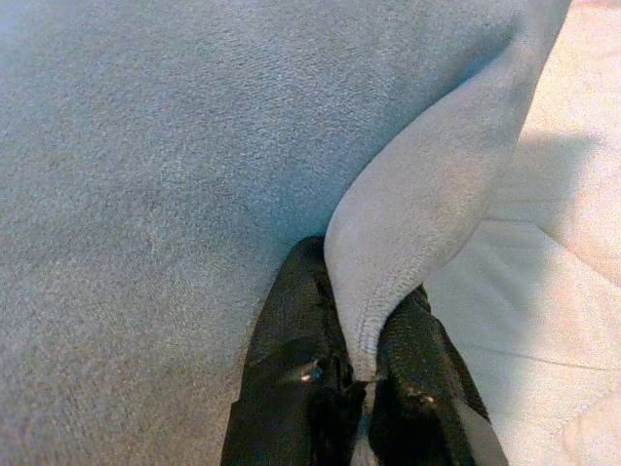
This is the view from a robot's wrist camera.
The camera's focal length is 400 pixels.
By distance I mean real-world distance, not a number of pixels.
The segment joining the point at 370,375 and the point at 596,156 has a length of 326 millimetres.
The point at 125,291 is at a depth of 75 millimetres.
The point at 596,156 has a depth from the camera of 303 millimetres.
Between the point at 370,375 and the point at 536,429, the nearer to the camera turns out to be the point at 370,375.
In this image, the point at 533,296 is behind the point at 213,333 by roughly 172 millimetres.
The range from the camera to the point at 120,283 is 75 millimetres.
